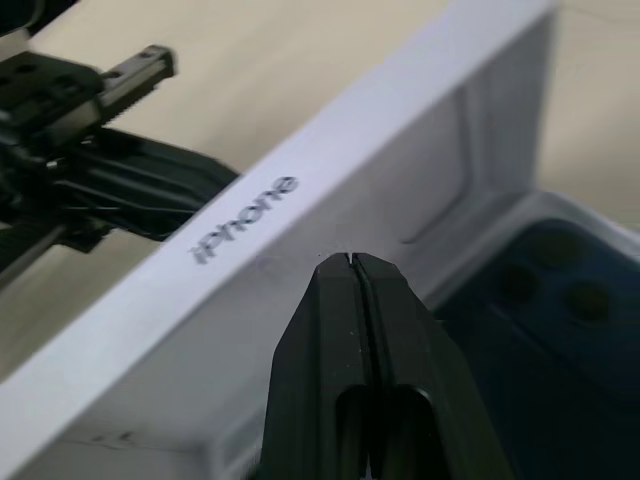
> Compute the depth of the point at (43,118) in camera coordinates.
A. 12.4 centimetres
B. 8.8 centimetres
A. 12.4 centimetres
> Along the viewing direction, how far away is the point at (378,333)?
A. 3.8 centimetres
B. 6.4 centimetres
B. 6.4 centimetres
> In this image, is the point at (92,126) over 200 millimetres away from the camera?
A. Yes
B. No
B. No
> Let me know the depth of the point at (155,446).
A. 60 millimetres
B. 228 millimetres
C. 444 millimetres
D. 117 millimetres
D. 117 millimetres
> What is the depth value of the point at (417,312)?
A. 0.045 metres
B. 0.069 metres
B. 0.069 metres
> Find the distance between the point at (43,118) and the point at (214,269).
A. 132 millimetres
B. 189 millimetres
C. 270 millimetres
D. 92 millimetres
D. 92 millimetres
